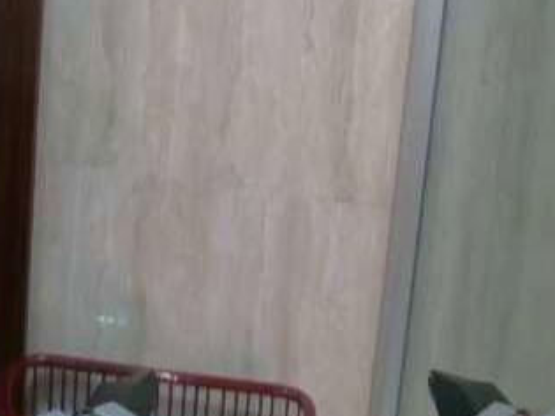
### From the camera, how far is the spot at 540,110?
55.2 centimetres

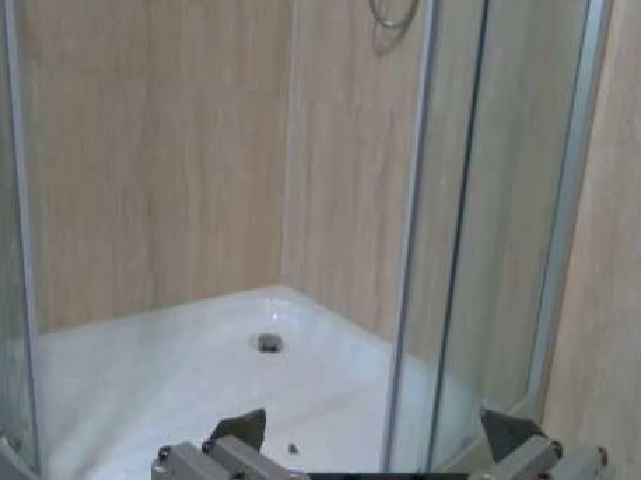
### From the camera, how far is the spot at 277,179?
145.8 centimetres

